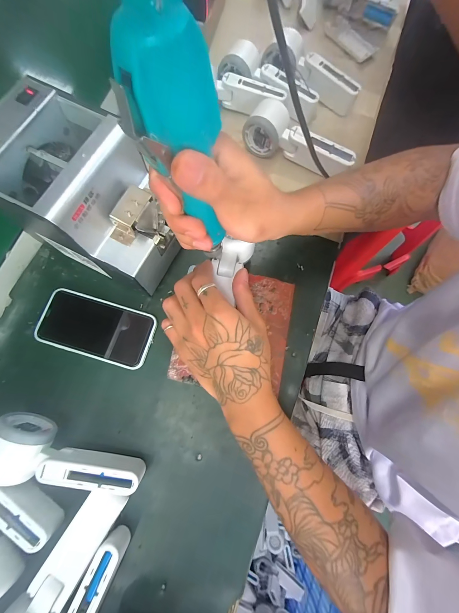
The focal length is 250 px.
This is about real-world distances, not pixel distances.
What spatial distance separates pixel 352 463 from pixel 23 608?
0.42m

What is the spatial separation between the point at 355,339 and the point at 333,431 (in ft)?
0.52

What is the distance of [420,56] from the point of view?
507mm

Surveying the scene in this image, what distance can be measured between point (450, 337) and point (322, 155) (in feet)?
0.95

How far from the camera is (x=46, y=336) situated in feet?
1.07

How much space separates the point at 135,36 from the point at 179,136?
42 mm

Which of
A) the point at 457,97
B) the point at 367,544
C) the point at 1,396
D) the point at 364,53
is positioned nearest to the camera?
the point at 367,544

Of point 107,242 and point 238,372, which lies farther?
point 107,242

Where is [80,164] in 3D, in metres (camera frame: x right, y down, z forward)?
(-0.137, -0.131, 0.233)

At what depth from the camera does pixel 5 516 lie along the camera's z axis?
0.841 ft

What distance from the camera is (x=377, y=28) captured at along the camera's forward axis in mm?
484

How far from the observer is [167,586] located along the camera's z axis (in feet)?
0.89

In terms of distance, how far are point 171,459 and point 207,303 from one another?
7.82 inches

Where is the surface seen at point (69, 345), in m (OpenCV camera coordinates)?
(-0.205, 0.049, 0.324)

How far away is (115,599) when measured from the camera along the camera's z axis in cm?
26.5

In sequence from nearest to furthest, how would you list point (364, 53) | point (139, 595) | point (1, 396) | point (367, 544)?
point (367, 544) → point (139, 595) → point (1, 396) → point (364, 53)

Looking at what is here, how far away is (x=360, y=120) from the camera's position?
1.423 ft

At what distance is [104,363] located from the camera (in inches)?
12.56

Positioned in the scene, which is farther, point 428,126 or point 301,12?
point 428,126

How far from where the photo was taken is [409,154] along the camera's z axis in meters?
0.28

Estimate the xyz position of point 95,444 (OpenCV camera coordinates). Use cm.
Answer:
(-16.0, 16.5, 30.2)

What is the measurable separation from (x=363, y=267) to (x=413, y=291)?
36.8 centimetres

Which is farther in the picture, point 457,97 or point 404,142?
point 404,142
